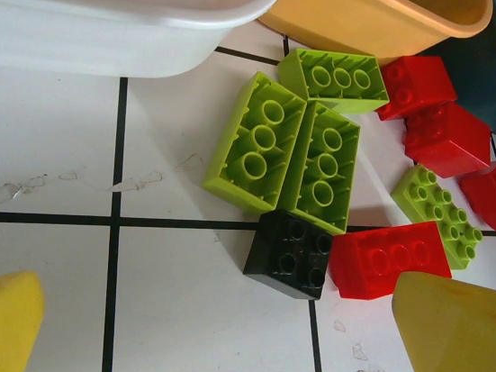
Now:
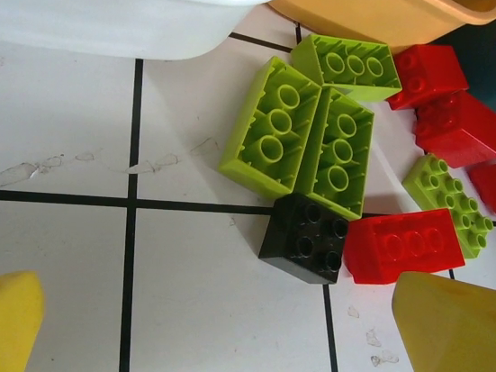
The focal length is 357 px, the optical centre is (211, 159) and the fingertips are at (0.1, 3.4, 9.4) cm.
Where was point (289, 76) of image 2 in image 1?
[273, 91]
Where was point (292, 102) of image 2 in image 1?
[276, 117]
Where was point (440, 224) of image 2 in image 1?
[427, 237]
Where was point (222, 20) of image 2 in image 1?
[203, 40]
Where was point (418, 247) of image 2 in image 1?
[404, 260]
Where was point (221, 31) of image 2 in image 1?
[205, 50]
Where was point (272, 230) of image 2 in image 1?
[257, 246]
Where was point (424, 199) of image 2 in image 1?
[412, 210]
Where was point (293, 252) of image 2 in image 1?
[275, 269]
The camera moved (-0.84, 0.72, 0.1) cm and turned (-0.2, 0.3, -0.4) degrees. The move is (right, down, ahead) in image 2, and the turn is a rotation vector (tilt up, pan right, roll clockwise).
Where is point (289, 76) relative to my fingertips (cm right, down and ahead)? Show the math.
Match in image 1: (273, 91)
Lens distortion: small
Corrected for the turn = (273, 91) rotated by (0.2, -0.3, 0.4) degrees = (272, 90)
Disparity in x = 272 - 289 = -17 px
Pixels from centre = 272 - 211 = 61 px
Depth = (focal length * move right - pixels from centre * move ahead) / disparity = (357 * (-0.84) - 61 * 0.1) / (-17) = (-299.88 - 6.1) / (-17) = -305.98 / (-17) = 18.0 cm
Right of the camera = (x - centre x) * depth / focal length = (289 - 211) * 18.0 / 357 = 3.9 cm
Down from the camera = (y - centre y) * depth / focal length = (76 - 159) * 18.0 / 357 = -4.2 cm
From the fingertips = (right, down, depth) - fingertips = (3.9, -4.2, 18.0) - (0.1, 3.4, 9.4) = (3.8, -7.6, 8.6) cm
Between the fingers? no
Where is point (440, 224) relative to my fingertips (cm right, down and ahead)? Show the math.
Match in image 1: (427, 237)
Lens distortion: small
Corrected for the turn = (427, 237) rotated by (0.2, -0.3, 0.4) degrees = (424, 237)
Disparity in x = 424 - 440 = -16 px
Pixels from centre = 424 - 211 = 213 px
Depth = (focal length * move right - pixels from centre * move ahead) / disparity = (357 * (-0.84) - 213 * 0.1) / (-16) = (-299.88 - 21.3) / (-16) = -321.18 / (-16) = 20.1 cm
Right of the camera = (x - centre x) * depth / focal length = (440 - 211) * 20.1 / 357 = 12.9 cm
Down from the camera = (y - centre y) * depth / focal length = (224 - 159) * 20.1 / 357 = 3.7 cm
From the fingertips = (right, down, depth) - fingertips = (12.9, 3.7, 20.1) - (0.1, 3.4, 9.4) = (12.8, 0.3, 10.7) cm
Between the fingers? no
